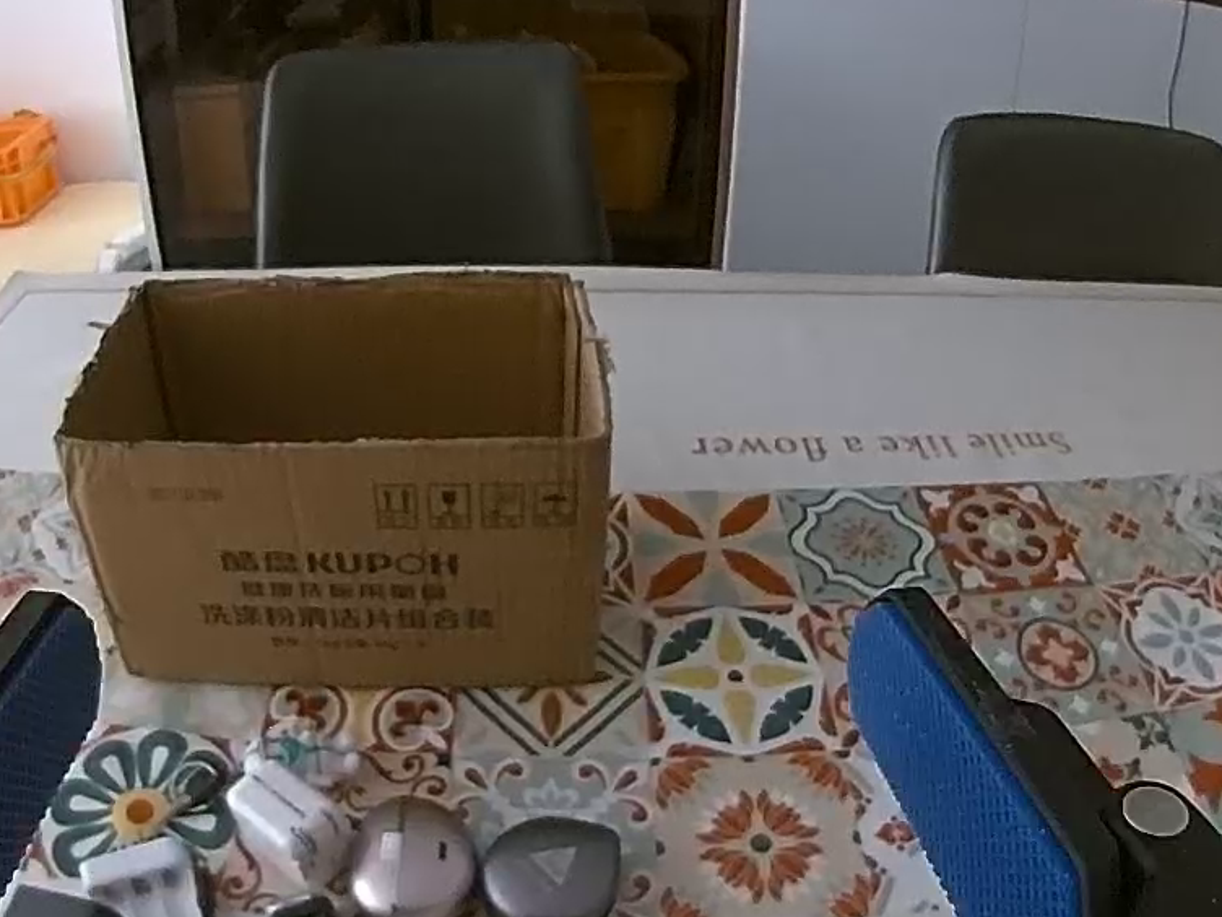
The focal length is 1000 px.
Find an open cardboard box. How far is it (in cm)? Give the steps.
Pixel: (345, 556)
Endpoints: (64, 478), (610, 478)
Size in pixels = 610 − 64 = 546 px
True size ≈ 23.0 cm
Distance = focal length × true size ÷ size in pixels = 1000 × 23.0 ÷ 546 = 42.1 cm
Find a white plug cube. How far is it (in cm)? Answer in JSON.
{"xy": [296, 808], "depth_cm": 35.6}
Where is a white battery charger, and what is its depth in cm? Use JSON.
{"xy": [148, 882], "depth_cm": 35.5}
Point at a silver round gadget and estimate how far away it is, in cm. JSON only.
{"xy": [408, 865], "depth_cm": 35.0}
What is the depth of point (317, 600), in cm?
43.0
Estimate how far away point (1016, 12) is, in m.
1.112
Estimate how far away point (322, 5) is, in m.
1.397
